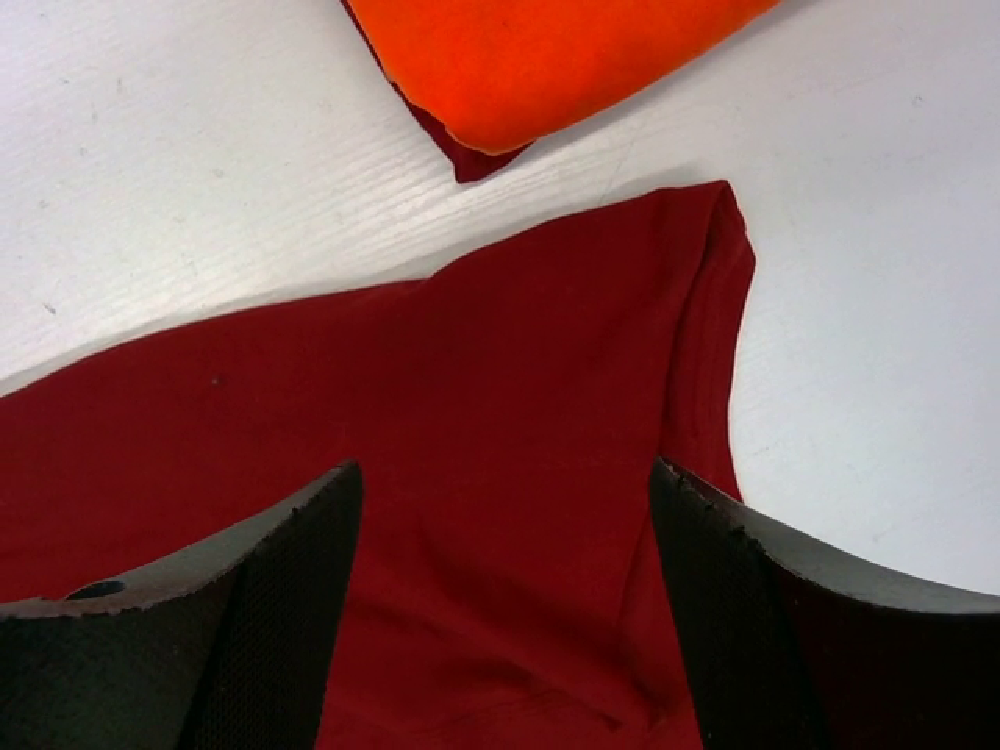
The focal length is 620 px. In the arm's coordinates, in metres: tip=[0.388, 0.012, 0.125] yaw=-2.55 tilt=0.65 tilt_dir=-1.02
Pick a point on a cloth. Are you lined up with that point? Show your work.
Cloth: at (505, 391)
Spot straight below the gripper: (501, 369)
Error right in the picture ≈ 0.001 m
Error up in the picture ≈ -0.009 m
Picture right, in the arm's axes = (cos(yaw), sin(yaw)) = (cos(-2.55), sin(-2.55)) = (-0.830, -0.558)
Picture up, in the arm's axes = (-sin(yaw), cos(yaw)) = (0.558, -0.830)
Move = error right × picture right + error up × picture up = 0.001 × (-0.830, -0.558) + (-0.009) × (0.558, -0.830) = (-0.006, 0.007) m
Target = tip + move = (0.388, 0.012) + (-0.006, 0.007) = (0.382, 0.019) m
Length of the move = √((-0.006)² + 0.007²) = 0.009 m
Lined up (within 0.02 m)? 0.009 < 0.02, so yes
